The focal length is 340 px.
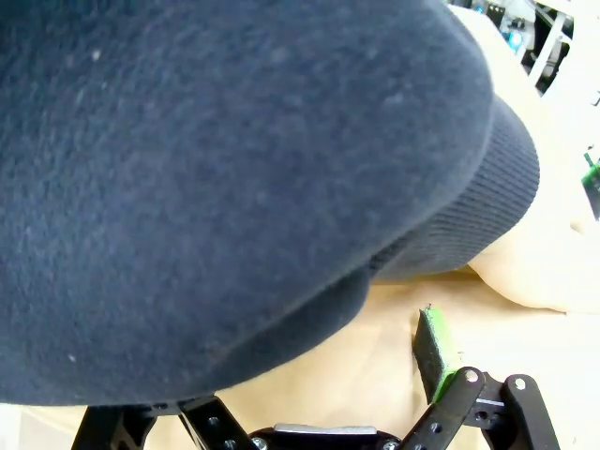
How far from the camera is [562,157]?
344mm

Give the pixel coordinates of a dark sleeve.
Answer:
(235, 187)

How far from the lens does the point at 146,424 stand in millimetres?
95

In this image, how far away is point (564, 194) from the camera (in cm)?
31.1

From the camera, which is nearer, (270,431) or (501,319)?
(270,431)

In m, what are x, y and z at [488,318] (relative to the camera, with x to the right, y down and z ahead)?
(0.099, 0.047, 0.156)

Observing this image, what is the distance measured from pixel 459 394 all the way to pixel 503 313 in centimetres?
8.6

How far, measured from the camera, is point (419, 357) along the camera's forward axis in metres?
0.147

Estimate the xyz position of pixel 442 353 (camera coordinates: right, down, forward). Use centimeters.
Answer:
(5.7, 5.0, 12.2)

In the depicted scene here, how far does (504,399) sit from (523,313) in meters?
0.084

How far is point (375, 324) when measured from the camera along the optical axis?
0.513 feet

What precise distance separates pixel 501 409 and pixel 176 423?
134 mm

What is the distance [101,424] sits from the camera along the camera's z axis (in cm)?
7.5

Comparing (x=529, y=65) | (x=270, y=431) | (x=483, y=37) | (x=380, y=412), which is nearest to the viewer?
(x=270, y=431)

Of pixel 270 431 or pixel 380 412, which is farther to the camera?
pixel 380 412

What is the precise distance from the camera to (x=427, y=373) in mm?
132

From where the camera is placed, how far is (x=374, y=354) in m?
0.148

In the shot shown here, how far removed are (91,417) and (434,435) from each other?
10.0 centimetres
